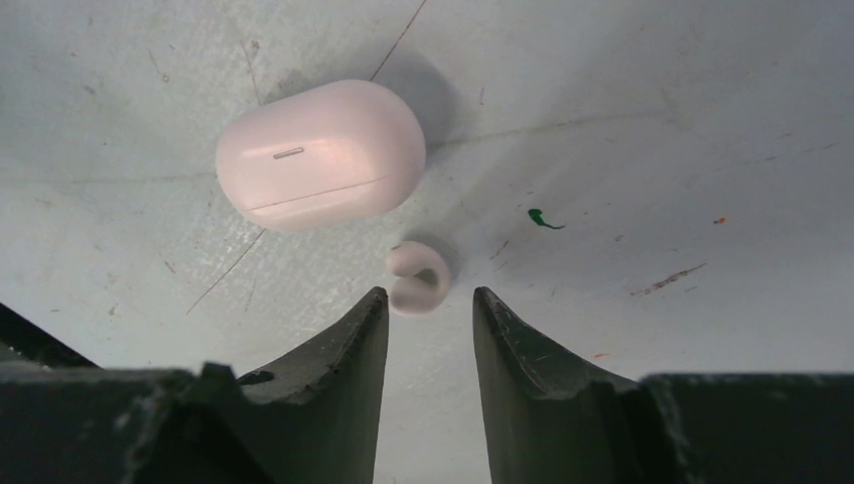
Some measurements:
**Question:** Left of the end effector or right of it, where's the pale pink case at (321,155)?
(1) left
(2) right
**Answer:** 1

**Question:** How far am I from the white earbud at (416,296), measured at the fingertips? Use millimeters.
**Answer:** 6 millimeters.

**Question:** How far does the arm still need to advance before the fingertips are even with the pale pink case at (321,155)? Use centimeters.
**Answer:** 1.2 centimeters.

